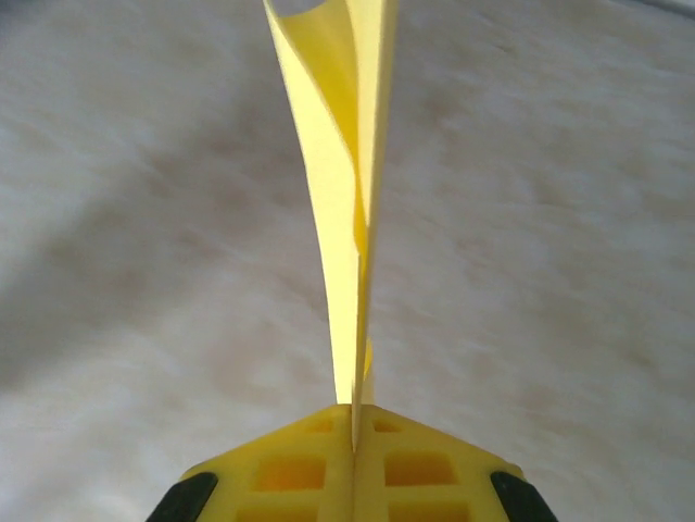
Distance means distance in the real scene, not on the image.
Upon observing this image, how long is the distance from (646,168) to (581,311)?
0.485ft

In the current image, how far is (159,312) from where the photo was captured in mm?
339

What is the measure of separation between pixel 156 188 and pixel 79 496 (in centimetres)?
24.7

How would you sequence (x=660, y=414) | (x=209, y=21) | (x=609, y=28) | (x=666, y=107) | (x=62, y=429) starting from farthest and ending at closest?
(x=209, y=21), (x=609, y=28), (x=666, y=107), (x=62, y=429), (x=660, y=414)

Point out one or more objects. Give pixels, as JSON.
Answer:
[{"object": "paper", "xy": [345, 218]}]

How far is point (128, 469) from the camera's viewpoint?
0.296 meters

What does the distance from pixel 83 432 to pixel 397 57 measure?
1.402 ft

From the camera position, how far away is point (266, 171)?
385 millimetres

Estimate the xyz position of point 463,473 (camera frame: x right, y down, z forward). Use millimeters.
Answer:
(17, 31, 64)

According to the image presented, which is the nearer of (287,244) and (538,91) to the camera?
(287,244)

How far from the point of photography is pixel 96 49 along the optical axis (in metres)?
0.463

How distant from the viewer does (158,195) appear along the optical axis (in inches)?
15.07

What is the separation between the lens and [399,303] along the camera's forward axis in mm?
329

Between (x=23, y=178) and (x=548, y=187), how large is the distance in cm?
47.9

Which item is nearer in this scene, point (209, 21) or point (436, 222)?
point (436, 222)

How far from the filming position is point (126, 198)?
38.3 centimetres

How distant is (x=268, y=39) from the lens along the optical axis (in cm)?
45.0

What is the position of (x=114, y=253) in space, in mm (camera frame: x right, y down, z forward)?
(-199, -10, 362)
